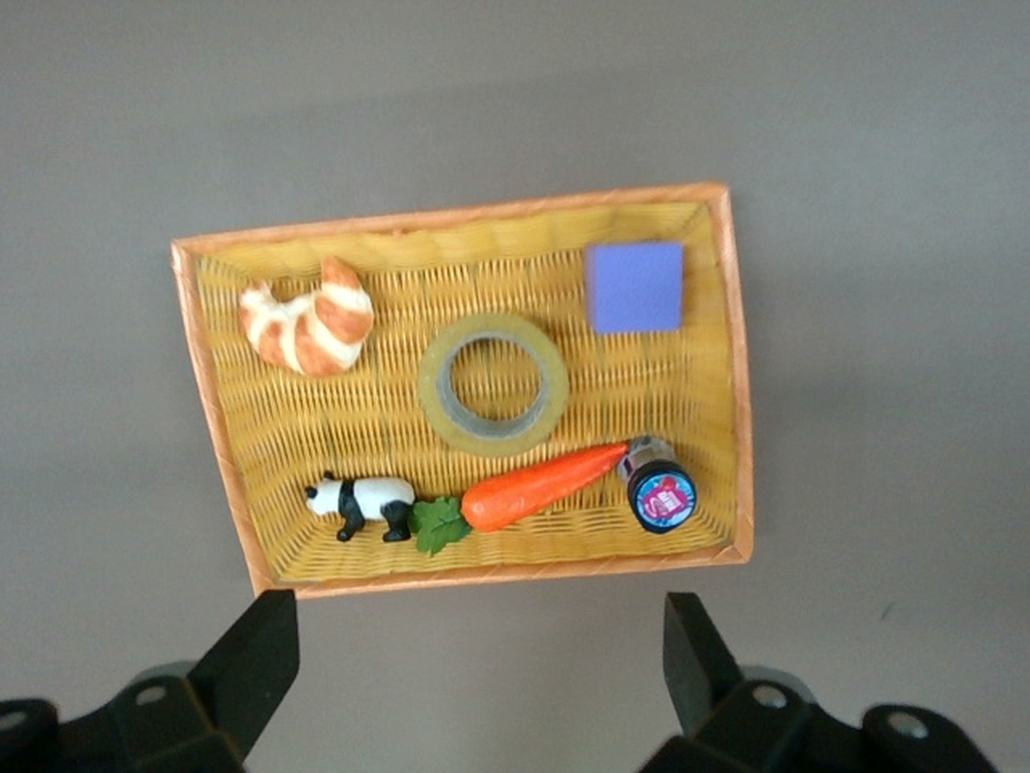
Question: How wide is the tape where the fingers would close on it, in inches?
Answer: 4.4 inches

Question: For my lab report, what is the width of the basket, in inches?
Answer: 10.9 inches

Question: Estimate the actual length of the basket. Answer in inches.
Answer: 15.6 inches

Question: Q: distance between the basket located at 430,266 and the tape located at 473,434, in inches?
Answer: 5.4 inches

Question: What's the range from the camera to the tape, in inches?
Answer: 18.8 inches

